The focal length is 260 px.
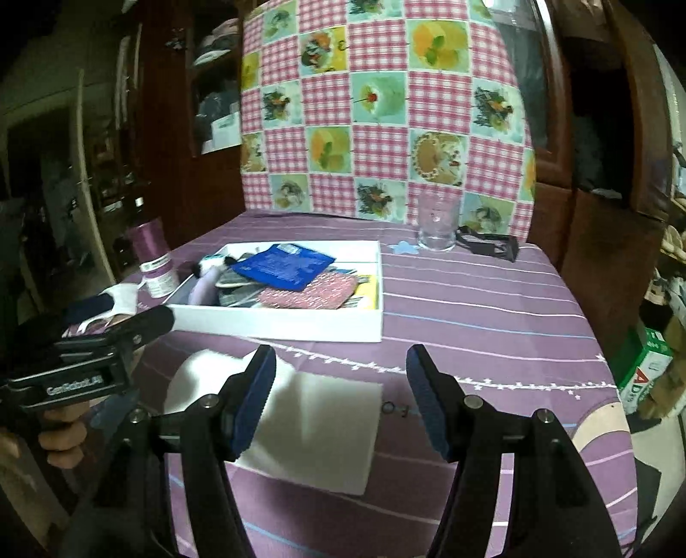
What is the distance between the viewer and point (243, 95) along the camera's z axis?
1.803ft

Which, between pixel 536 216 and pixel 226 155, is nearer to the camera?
pixel 536 216

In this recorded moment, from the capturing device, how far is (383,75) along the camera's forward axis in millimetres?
398

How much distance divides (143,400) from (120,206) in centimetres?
259.0

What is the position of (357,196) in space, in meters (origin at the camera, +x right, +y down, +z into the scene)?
(0.042, -0.206, 0.608)

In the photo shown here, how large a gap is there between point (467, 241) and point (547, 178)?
0.27 m

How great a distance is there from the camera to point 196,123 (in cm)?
71.3

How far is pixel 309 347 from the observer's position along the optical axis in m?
0.26

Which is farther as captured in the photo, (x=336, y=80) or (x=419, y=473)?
(x=336, y=80)

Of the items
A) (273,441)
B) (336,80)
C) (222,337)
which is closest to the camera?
(273,441)

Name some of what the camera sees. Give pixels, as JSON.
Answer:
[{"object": "clear glass", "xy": [437, 225]}]

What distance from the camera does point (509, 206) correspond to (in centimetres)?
46.8

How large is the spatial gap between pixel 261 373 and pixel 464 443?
7.7 cm

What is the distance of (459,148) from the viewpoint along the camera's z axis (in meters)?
0.44

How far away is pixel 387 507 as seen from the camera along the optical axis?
0.396 feet

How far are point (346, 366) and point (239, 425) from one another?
17.7 cm

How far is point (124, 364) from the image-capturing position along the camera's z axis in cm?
8.8

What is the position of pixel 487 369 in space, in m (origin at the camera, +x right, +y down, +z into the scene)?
(0.142, 0.083, 0.215)
